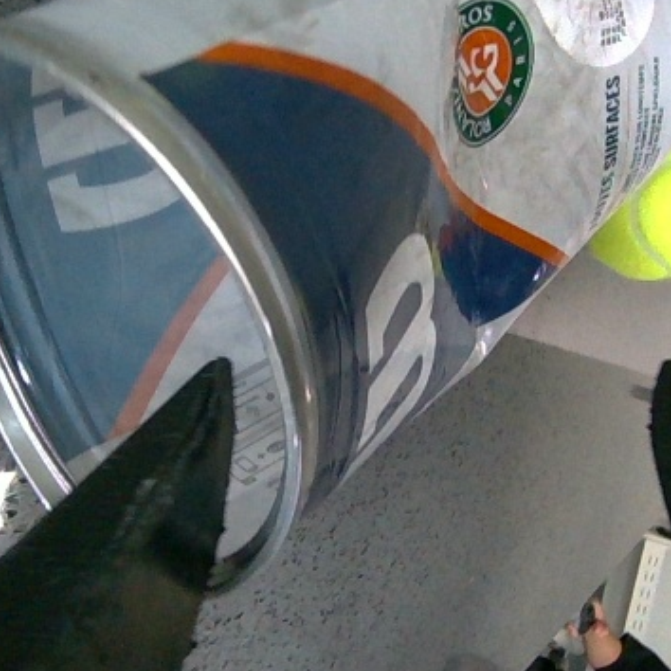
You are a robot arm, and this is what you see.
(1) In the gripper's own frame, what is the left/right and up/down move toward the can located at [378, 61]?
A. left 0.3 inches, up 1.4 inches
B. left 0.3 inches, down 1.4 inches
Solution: A
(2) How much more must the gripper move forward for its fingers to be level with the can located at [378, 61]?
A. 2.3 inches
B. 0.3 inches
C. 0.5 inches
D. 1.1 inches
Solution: D
